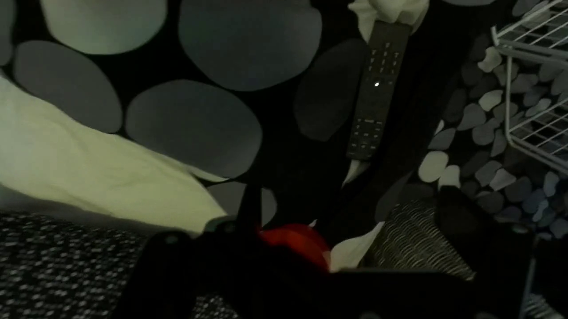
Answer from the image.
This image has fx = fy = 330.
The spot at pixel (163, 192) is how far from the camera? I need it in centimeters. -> Depth: 46 cm.
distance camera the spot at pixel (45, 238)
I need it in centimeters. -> Close to 37 cm.
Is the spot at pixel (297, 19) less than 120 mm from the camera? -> no
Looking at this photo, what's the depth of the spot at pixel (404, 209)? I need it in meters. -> The camera is 0.56 m from the spot at pixel (404, 209).
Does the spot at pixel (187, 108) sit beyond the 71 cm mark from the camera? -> no
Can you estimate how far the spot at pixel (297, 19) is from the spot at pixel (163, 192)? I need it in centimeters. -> About 30 cm.
